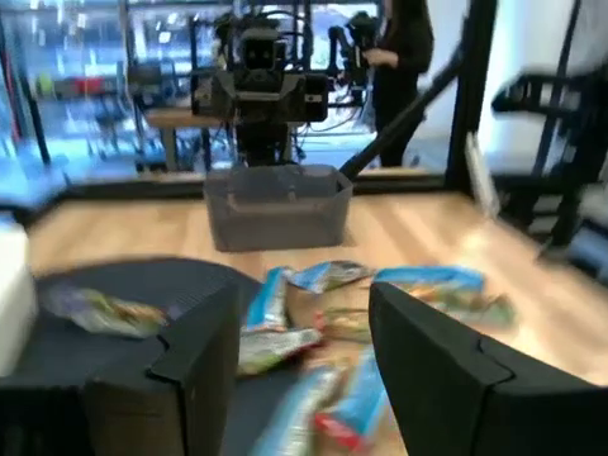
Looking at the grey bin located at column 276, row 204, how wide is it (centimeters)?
I'd put it at 18.4 centimeters.
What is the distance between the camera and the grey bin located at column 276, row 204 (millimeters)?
About 538 millimeters.
